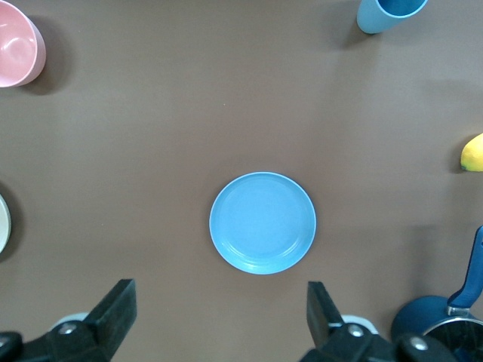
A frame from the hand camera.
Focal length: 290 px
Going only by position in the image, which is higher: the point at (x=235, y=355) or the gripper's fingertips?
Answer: the gripper's fingertips
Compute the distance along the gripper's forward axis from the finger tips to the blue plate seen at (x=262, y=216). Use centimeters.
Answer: approx. 39.5 cm
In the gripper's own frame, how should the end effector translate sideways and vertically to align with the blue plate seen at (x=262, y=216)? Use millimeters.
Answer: 51 mm to the right, 53 mm down
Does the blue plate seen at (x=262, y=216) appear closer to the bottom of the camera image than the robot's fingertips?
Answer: no
